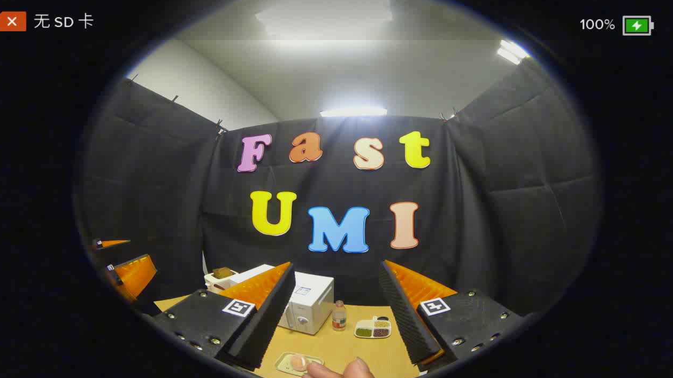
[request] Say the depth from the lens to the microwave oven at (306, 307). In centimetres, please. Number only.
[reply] 43.2
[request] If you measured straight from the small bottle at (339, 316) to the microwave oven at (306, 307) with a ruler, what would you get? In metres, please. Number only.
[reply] 0.151
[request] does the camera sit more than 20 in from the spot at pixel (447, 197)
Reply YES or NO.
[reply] YES
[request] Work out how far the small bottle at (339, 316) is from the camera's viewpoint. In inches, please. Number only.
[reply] 18.5
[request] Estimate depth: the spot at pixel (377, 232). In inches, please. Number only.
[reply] 34.0
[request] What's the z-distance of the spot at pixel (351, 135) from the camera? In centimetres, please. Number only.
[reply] 105.4
